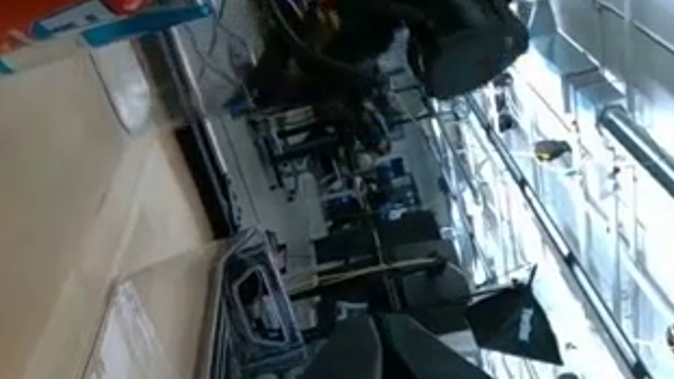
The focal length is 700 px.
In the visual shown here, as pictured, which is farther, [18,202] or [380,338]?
[18,202]

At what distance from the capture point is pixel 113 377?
44.2cm

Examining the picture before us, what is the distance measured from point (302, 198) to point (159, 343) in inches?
162.06

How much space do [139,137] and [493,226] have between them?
15.078 feet

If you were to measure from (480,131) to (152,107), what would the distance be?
4761 mm

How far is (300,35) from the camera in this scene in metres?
0.544

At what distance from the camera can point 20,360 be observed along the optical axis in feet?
1.123

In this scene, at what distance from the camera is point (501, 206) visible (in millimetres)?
5105

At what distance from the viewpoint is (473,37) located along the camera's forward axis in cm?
48.3

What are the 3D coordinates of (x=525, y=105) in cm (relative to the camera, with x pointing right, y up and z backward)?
(135.7, 60.5, -530.9)

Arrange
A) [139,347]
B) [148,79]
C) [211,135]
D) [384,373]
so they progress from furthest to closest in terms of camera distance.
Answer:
[211,135]
[148,79]
[139,347]
[384,373]

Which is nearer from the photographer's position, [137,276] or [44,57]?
[44,57]

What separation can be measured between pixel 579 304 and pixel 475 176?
1.136 meters

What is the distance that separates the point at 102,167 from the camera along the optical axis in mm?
527

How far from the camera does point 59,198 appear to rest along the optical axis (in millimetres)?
439

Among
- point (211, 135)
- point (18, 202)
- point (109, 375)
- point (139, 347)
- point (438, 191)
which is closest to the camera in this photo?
point (18, 202)

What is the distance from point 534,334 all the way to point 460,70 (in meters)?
3.047

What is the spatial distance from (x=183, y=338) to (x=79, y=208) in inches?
7.42

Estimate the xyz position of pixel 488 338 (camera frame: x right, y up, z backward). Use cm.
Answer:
(71.8, -71.8, -340.3)

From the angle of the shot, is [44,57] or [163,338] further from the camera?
[163,338]

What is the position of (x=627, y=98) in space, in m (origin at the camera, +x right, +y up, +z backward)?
(1.830, 0.568, -4.665)

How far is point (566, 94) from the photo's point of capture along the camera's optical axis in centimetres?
499.2

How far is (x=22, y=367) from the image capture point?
0.343 metres
